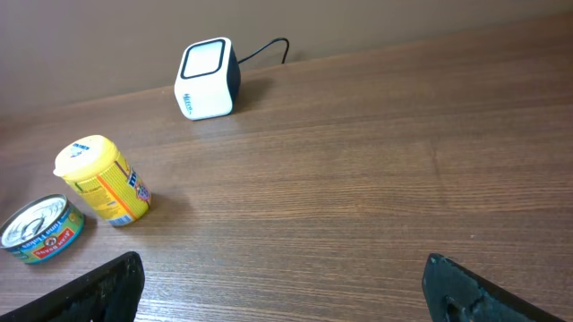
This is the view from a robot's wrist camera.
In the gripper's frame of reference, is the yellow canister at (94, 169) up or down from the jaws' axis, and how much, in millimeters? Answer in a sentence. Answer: The up/down offset of the yellow canister at (94, 169) from the tool axis, in the gripper's own frame, is 52 millimeters down.
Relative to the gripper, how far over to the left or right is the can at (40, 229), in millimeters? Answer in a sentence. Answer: With respect to the gripper tips, the lateral displacement of the can at (40, 229) is 259 millimeters left.
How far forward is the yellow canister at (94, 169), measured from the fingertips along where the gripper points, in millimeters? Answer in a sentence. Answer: Ignoring sideways offset, the yellow canister at (94, 169) is ahead of the fingertips along the approach axis by 174 millimeters.
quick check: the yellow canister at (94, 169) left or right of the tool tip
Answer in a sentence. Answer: Measured against the claw, the yellow canister at (94, 169) lies left.
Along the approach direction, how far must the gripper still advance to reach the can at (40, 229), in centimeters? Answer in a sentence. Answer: For the fingertips to be even with the can at (40, 229), the arm must advance 17.3 centimeters.
